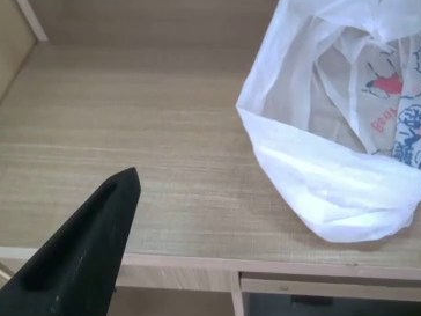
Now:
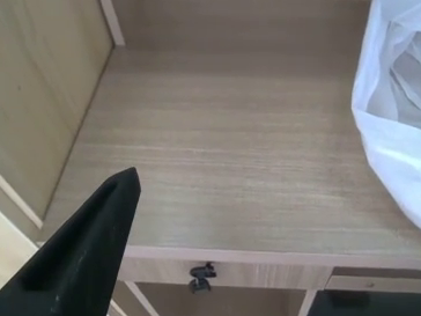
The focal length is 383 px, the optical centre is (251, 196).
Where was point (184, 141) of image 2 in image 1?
[89, 140]
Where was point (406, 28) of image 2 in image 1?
[331, 23]
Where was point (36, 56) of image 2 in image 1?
out of view
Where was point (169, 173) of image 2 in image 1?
[68, 172]
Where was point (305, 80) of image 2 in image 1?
[226, 77]
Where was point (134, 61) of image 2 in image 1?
[54, 57]
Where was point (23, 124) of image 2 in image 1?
out of view
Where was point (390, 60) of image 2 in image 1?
[312, 56]
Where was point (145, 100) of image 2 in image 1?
[57, 97]
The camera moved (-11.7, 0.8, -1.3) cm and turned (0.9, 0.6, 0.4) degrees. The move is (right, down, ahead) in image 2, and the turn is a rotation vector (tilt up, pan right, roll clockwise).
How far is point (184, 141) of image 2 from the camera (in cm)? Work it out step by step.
Same point in image 1: (89, 140)
Lens distortion: small
Without the rotation = (89, 140) rotated by (-0.9, -0.6, -0.4) degrees = (84, 147)
Parallax in x = 84 - 184 = -100 px
Pixels from centre = 84 - 251 = -167 px
Depth = (focal length · move right - pixels from centre · move ahead) / parallax = (383 · (-11.7) - (-167) · (-1.3)) / (-100) = (-4481.1 - 217.1) / (-100) = -4698.2 / (-100) = 47.0 cm
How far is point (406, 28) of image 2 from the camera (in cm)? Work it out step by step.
Same point in image 1: (331, 23)
Lens distortion: small
Without the rotation = (331, 23) rotated by (-0.9, -0.6, -0.4) degrees = (325, 30)
Parallax in x = 325 - 406 = -81 px
Pixels from centre = 325 - 251 = 74 px
Depth = (focal length · move right - pixels from centre · move ahead) / parallax = (383 · (-11.7) - 74 · (-1.3)) / (-81) = (-4481.1 - (-96.2)) / (-81) = -4384.9 / (-81) = 54.1 cm
